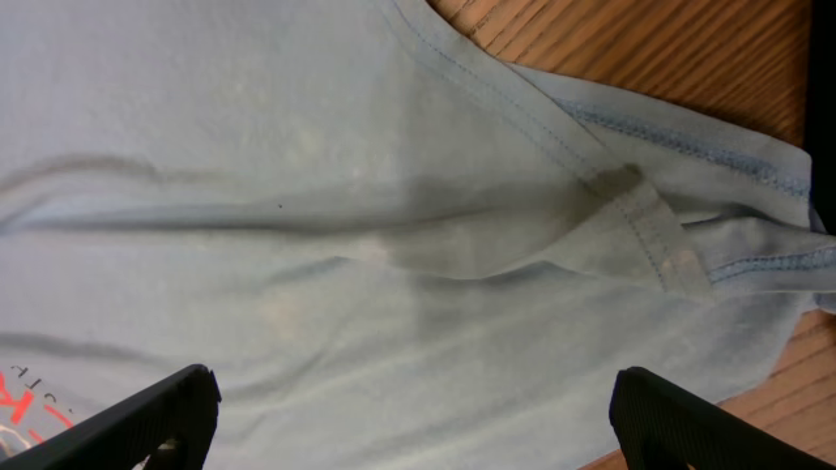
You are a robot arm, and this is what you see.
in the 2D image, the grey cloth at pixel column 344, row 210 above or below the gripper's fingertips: Above.
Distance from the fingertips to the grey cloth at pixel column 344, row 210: 11.9 cm.
